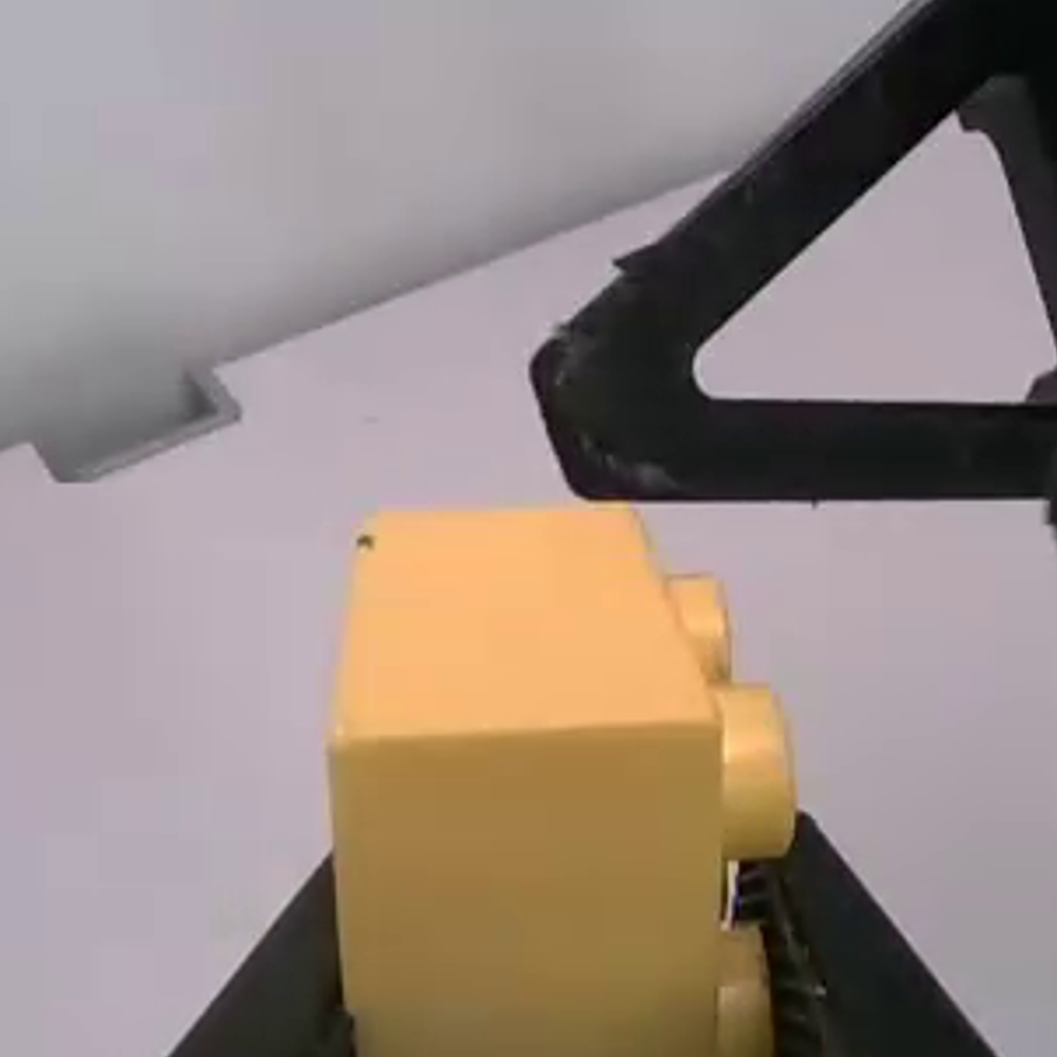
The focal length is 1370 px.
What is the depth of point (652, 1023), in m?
0.067
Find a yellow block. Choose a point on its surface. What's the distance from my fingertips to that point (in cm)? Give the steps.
Where the fingertips would meet: pixel (583, 894), depth ≈ 9.5 cm
Yellow block: pixel (526, 754), depth ≈ 6.4 cm
Forward = object depth − fingertip depth = 6.4 − 9.5 = -3.1 cm
Right of the fingertips ≈ -0.3 cm
Down from the fingertips ≈ -1.8 cm
Distance = √(forward² + right² + down²) = √((-3.1)² + (-0.3)² + (-1.8)²) = 3.6 cm
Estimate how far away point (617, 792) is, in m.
0.065
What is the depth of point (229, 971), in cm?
31.8
